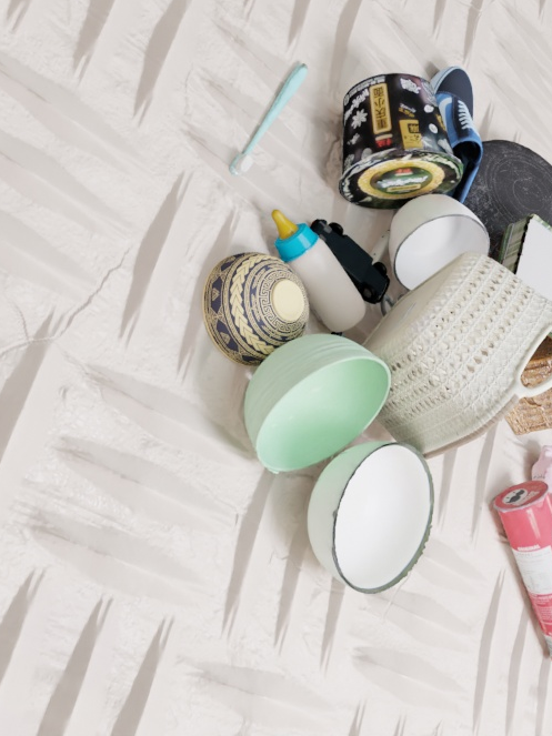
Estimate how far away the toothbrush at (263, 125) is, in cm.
106.9
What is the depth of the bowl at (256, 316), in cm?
99.2
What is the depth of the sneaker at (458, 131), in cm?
125.1
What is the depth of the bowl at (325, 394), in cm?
98.3
